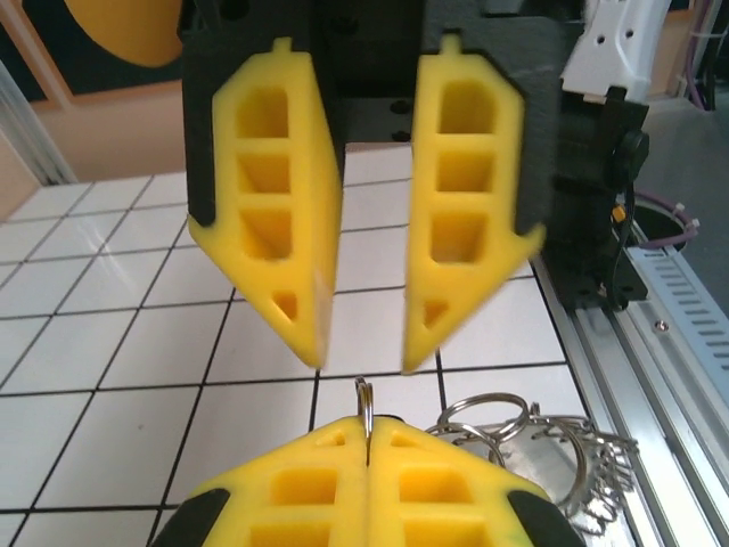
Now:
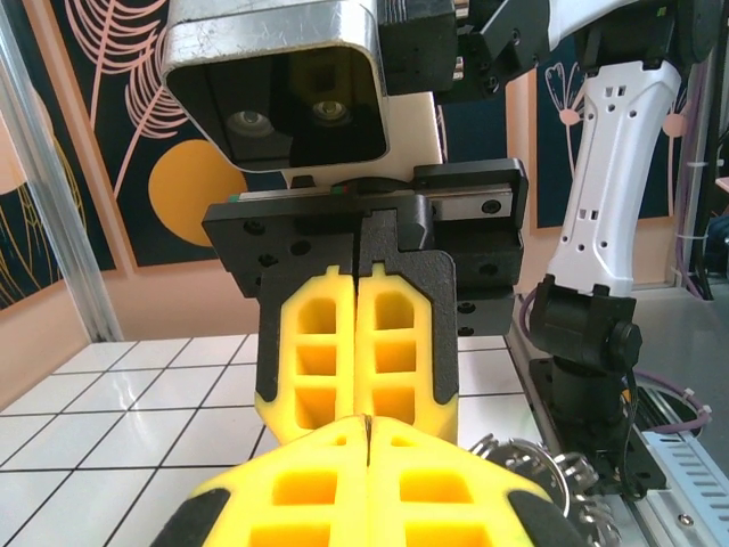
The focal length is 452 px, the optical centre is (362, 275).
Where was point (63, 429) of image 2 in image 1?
[31, 277]
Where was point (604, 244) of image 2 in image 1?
[629, 33]
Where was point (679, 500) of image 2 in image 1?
[657, 309]
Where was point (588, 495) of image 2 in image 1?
[570, 309]
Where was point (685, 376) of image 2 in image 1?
[676, 192]
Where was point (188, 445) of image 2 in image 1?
[169, 285]
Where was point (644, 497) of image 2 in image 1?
[625, 308]
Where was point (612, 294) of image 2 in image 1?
[628, 98]
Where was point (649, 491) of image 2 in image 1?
[630, 303]
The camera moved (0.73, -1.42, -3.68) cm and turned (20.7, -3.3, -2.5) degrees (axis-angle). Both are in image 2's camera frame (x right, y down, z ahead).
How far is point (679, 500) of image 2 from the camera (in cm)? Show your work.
Match in image 1: (657, 309)
Lens distortion: small
Corrected for the turn = (657, 309) rotated by (-20.7, 3.3, 2.5) degrees = (725, 508)
Parallax in x = 725 - 679 = 46 px
Pixels from centre = 725 - 362 = 363 px
Depth = (focal length · move right - pixels from centre · move ahead) / parallax = (452 · 0.73 - 363 · (-3.68)) / 46 = (329.96 - (-1335.84)) / 46 = 1665.8 / 46 = 36.2 cm
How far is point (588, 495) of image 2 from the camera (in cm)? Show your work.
Match in image 1: (570, 309)
Lens distortion: small
Corrected for the turn = (570, 309) rotated by (-20.7, 3.3, 2.5) degrees = (621, 501)
Parallax in x = 621 - 588 = 33 px
Pixels from centre = 621 - 362 = 259 px
Depth = (focal length · move right - pixels from centre · move ahead) / parallax = (452 · 0.73 - 259 · (-3.68)) / 33 = (329.96 - (-953.12)) / 33 = 1283.08 / 33 = 38.9 cm
